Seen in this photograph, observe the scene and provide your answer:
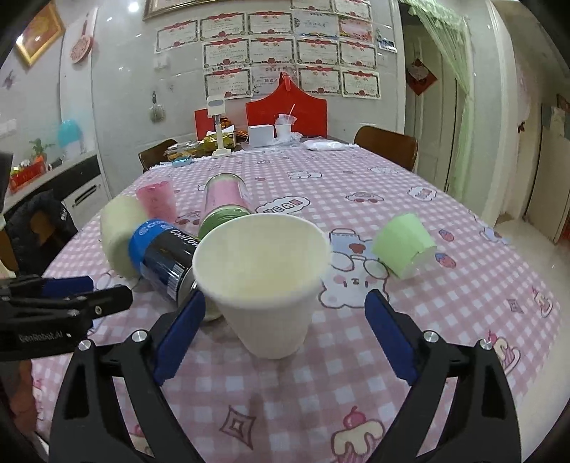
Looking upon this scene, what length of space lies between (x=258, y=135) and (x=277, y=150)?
16.4 cm

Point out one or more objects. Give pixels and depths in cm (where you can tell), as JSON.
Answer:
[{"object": "white paper cup", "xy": [261, 281]}, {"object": "tipped green cup", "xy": [403, 245], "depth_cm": 18.1}, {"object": "pink checked tablecloth", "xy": [356, 356], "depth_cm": 13.9}]

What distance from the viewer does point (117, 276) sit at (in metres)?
0.22

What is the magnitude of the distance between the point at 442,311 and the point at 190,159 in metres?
0.79

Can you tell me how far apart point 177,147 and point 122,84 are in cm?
80.6

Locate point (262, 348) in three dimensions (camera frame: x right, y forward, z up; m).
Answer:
(-0.014, 0.125, -0.074)

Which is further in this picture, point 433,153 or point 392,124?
point 433,153

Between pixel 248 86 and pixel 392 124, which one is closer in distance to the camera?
pixel 248 86

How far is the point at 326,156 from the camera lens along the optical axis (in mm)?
652

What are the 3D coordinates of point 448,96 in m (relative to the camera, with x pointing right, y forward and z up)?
(1.561, 1.347, 1.286)

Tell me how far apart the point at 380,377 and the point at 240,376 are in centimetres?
10.0

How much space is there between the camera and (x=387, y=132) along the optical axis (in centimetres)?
80.1

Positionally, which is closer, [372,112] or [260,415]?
[260,415]

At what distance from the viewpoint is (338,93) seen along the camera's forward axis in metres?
1.14

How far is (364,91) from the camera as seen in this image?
3.727 ft

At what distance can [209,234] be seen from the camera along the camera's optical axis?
0.12 m

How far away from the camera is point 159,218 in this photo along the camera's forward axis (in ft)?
1.00

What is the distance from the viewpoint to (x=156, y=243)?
0.543ft
